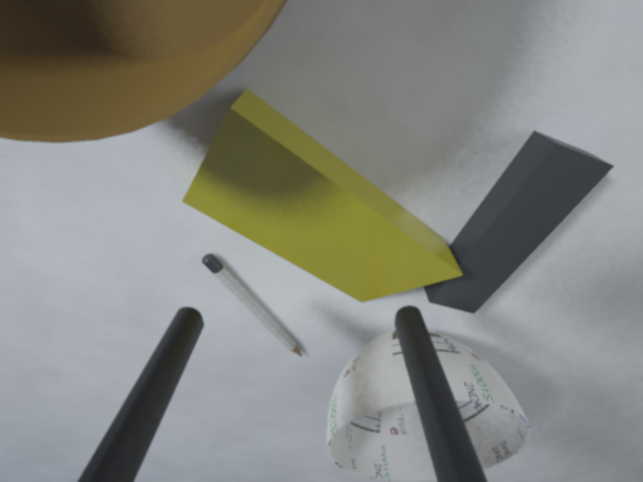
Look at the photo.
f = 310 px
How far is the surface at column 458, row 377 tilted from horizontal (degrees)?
85 deg
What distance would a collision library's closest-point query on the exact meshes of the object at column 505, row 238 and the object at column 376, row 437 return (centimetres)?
2 centimeters
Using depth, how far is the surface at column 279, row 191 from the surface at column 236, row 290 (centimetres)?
8 centimeters
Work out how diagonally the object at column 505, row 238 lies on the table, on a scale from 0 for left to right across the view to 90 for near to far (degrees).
71 deg
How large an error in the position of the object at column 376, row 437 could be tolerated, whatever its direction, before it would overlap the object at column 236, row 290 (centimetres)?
3 centimeters
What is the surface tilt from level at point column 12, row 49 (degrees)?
81 deg
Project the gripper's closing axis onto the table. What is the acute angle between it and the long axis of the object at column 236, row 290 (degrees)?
63 deg
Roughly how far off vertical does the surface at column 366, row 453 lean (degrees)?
5 deg
